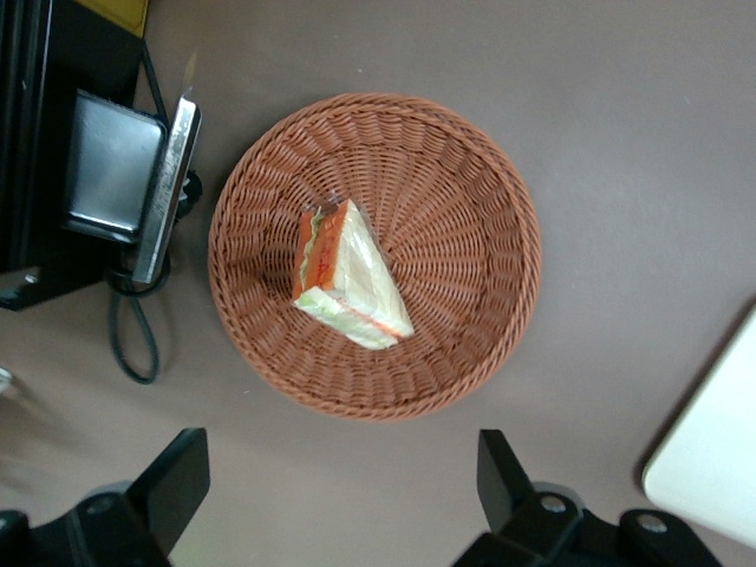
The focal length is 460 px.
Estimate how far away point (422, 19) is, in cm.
40.3
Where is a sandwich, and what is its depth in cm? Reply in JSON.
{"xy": [347, 278], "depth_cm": 34.0}
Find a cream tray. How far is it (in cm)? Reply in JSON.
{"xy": [715, 461], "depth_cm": 49.9}
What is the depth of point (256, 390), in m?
0.492
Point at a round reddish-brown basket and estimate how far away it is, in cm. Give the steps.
Pixel: (471, 236)
Edge pixels: (208, 256), (540, 256)
Size in the image = 540 - 208 = 332 px
Real size ≈ 28.9 cm
Depth = focal length × real size / size in the image = 460 × 28.9 / 332 = 40.0 cm
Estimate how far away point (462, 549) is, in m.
0.537
